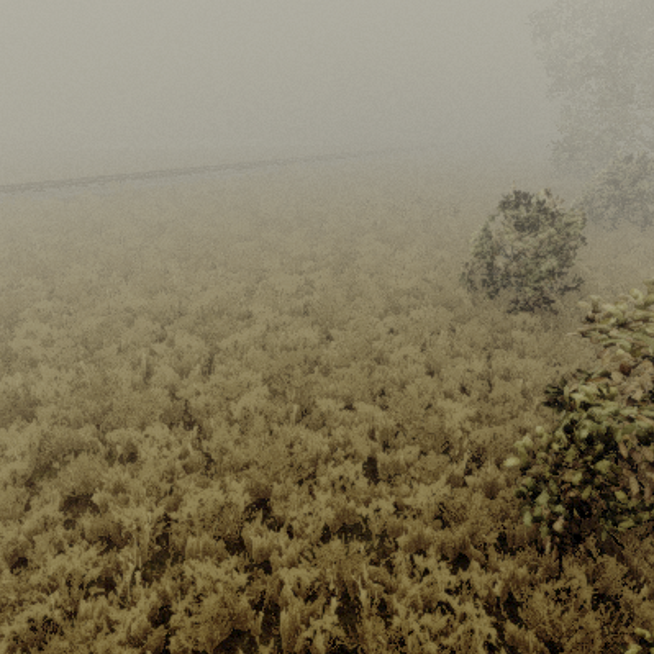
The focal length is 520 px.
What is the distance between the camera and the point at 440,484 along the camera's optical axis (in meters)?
6.47

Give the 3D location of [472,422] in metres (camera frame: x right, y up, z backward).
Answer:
(2.35, -1.47, -8.56)

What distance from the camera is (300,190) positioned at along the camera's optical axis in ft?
91.2

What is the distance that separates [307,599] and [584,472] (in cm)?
311

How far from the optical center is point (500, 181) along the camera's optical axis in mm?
32800

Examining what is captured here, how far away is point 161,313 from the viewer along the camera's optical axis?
39.7ft

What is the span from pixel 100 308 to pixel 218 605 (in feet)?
27.9

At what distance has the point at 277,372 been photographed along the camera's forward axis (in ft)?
30.5

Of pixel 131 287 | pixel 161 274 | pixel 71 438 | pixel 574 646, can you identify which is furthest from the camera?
pixel 161 274

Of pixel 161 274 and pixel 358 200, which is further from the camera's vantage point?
pixel 358 200

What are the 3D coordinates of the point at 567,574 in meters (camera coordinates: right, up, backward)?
(2.40, -2.40, -5.45)

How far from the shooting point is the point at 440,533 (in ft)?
20.2

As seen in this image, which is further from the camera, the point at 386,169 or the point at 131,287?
the point at 386,169

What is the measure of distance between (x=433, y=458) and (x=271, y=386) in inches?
118

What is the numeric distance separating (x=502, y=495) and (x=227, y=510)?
10.7 feet

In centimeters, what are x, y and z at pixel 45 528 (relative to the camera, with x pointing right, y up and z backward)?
(-328, -229, -689)

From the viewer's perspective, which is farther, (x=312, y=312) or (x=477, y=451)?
(x=312, y=312)

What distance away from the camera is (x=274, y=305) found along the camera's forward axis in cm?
1251

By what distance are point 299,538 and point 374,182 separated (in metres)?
27.6

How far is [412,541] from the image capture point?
6.26m

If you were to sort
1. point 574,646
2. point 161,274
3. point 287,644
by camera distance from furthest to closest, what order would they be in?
point 161,274 > point 287,644 > point 574,646

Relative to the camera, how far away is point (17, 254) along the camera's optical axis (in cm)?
1606
